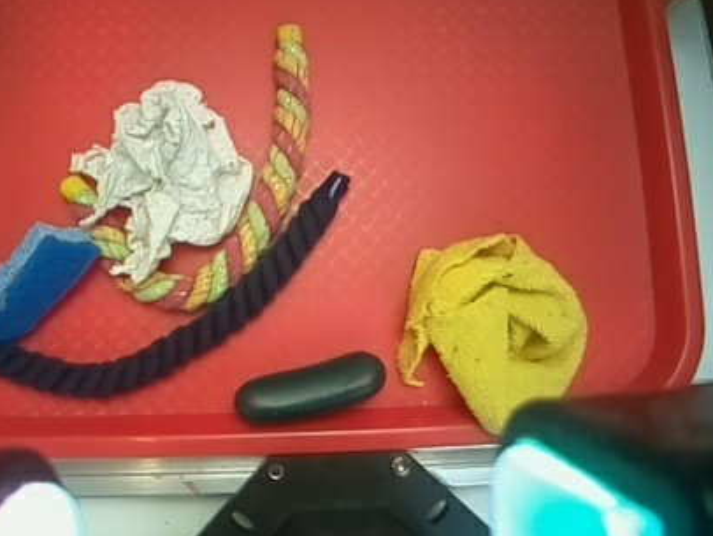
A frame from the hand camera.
Operator: How far off is the spot at pixel (53, 217) from whoever took this picture?
Robot: Roughly 27.8 centimeters
Operator: Point to the tray.
Robot: (496, 65)
